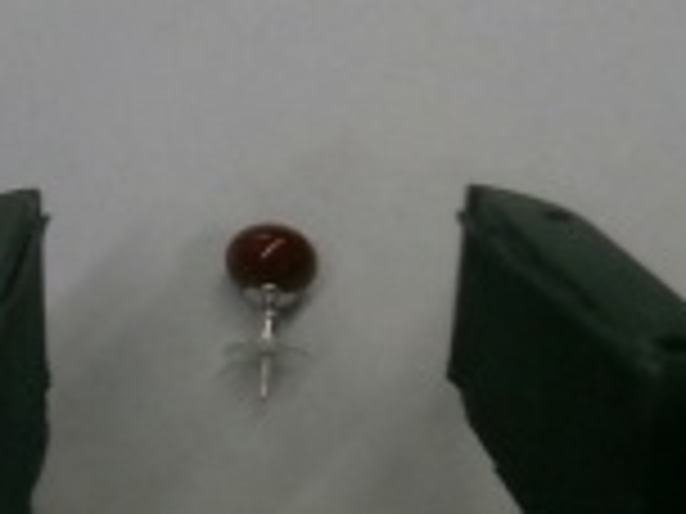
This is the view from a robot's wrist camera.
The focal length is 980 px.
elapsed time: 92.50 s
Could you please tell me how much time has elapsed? 92.50 s
Checking: how far is the thin silver post at pixel (268, 335) from my camera right now? 0.123 m, roughly.
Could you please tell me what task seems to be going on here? Picking up a small object
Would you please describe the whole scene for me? A small object with a shiny, reddish-brown rounded top and a thin silvery post lies on a plain, pale surface. Two dark green gripper fingers come in from the left and right sides, with the object between them. The picture is somewhat blurry and dimly lit.
Report the depth value at the spot at (209, 286). 0.125 m.
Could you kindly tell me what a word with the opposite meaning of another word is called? It is called an antonym.
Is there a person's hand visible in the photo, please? No, there isn't.
Depth reading at the spot at (336, 11)? It's roughly 0.145 m from the lens.
Can you estimate how far the thin silver post at pixel (268, 335) is from the spot at (625, 493)? Straight line: 0.056 m.
